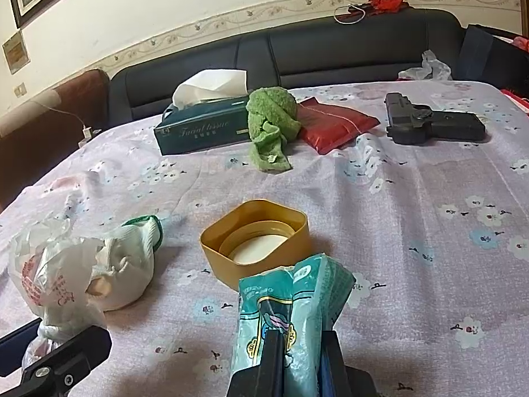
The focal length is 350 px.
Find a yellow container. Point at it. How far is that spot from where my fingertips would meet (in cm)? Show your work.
Where the fingertips would meet: pixel (299, 346), depth: about 12.9 cm
Yellow container: pixel (262, 235), depth: about 26.4 cm
Forward = object depth - fingertip depth = 26.4 - 12.9 = 13.5 cm
Right of the fingertips: about -2.6 cm
Down from the fingertips: about -4.7 cm
Total distance = sqrt(forward^2 + right^2 + down^2) = sqrt(13.5^2 + (-2.6)^2 + (-4.7)^2) = 14.5 cm
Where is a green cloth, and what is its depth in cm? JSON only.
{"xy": [275, 126], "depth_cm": 37.1}
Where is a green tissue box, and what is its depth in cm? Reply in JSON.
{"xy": [203, 126], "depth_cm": 42.7}
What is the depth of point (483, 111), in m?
0.394
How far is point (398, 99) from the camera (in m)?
0.425
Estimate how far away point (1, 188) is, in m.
1.143
